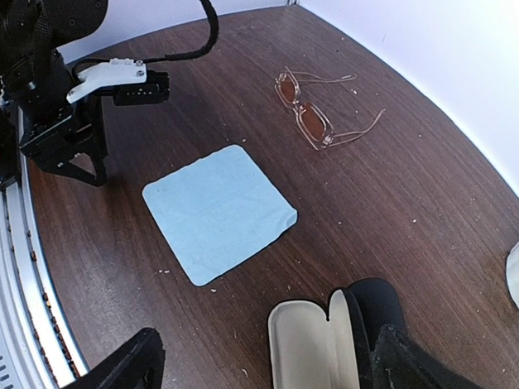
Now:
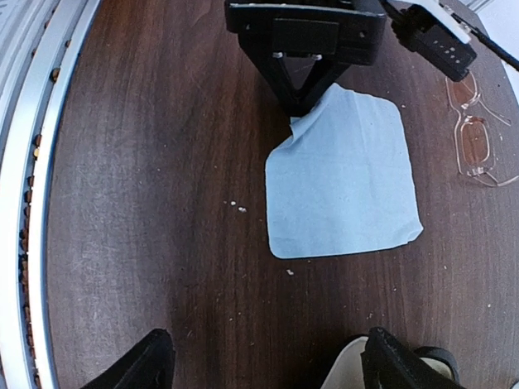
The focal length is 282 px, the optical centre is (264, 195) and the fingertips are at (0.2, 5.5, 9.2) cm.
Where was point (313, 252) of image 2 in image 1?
[221, 271]
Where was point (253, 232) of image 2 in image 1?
[179, 280]
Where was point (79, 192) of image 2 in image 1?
[81, 310]
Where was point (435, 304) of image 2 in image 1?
[347, 252]
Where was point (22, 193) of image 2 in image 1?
[53, 329]
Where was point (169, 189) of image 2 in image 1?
[125, 283]
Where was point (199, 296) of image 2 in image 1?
[169, 330]
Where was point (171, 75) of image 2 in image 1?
[94, 222]
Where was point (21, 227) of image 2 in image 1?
[61, 347]
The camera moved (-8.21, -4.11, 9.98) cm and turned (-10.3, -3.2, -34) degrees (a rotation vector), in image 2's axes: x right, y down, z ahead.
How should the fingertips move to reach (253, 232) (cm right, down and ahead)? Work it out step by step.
Same point in image 1: (179, 280)
Lens distortion: too large to triangulate
Estimated depth ≈ 17.4 cm
Right of the camera = (x - centre x) * depth / focal length = (253 - 264) * 17.4 / 282 = -0.7 cm
Down from the camera = (y - centre y) * depth / focal length = (232 - 195) * 17.4 / 282 = 2.3 cm
Offset = (right, down, depth) - fingertips = (-0.7, 2.3, 17.4) - (0.2, 5.5, 9.2) = (-0.9, -3.2, 8.2) cm
Is that point where the fingertips would close? no
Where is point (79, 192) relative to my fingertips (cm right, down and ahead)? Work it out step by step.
Same point in image 1: (81, 310)
Lens distortion: large, but it has little effect on this depth
With the camera's turn undone = (81, 310) rotated by (10.3, 3.2, 34) degrees = (89, 146)
Shift in y = 146 - 192 = -46 px
Pixels from centre = 146 - 195 = -49 px
Depth = (focal length * move down - pixels from centre * move ahead) / shift = (282 * (-4.11) - (-49) * 9.98) / (-46) = (-1159.02 - (-489.02)) / (-46) = -670 / (-46) = 14.6 cm
Right of the camera ≈ -11.2 cm
Down from the camera ≈ -0.2 cm
Offset = (right, down, depth) - fingertips = (-11.2, -0.2, 14.6) - (0.2, 5.5, 9.2) = (-11.4, -5.7, 5.4) cm
Is that point where the fingertips would close? no
